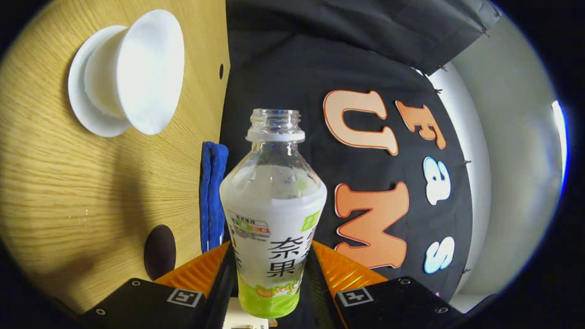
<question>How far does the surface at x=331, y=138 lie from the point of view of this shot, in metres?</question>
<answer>That's 0.597 m.</answer>
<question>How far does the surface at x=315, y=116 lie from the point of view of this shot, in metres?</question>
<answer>That's 0.607 m.</answer>
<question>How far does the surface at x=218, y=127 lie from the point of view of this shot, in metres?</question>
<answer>That's 0.500 m.</answer>
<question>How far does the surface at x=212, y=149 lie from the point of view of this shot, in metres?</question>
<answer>That's 0.357 m.</answer>
